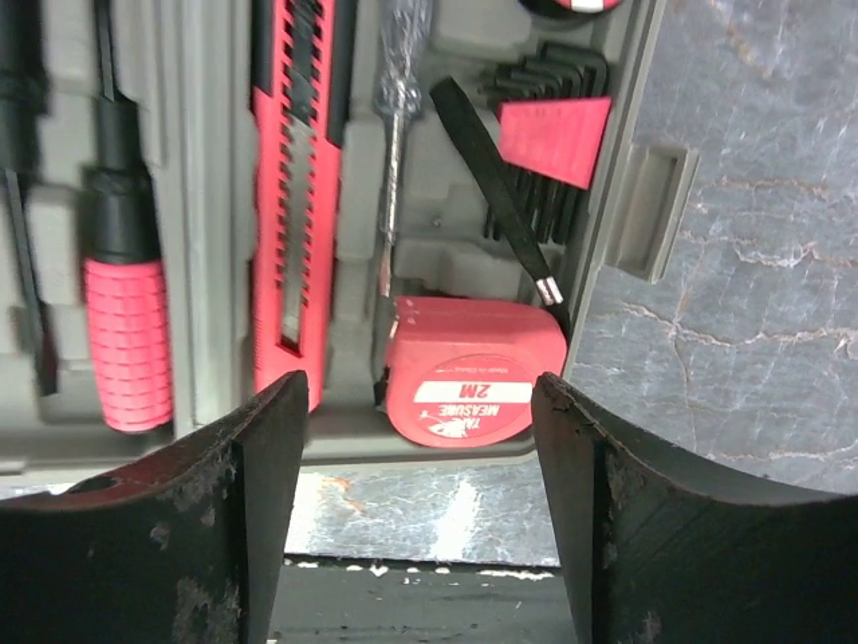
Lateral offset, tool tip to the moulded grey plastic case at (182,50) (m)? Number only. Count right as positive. -0.057
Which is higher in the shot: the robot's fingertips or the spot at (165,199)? the spot at (165,199)
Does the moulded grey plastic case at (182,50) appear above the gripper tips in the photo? yes
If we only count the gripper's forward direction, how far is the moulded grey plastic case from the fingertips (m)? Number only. 0.052
